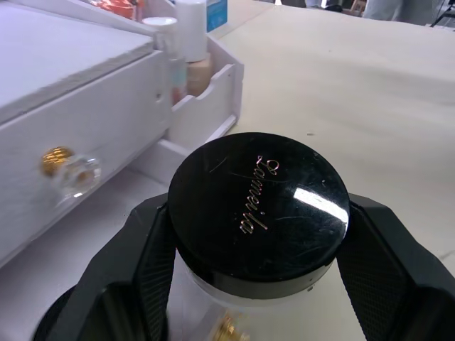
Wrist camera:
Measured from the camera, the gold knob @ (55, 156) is 11 cm away.
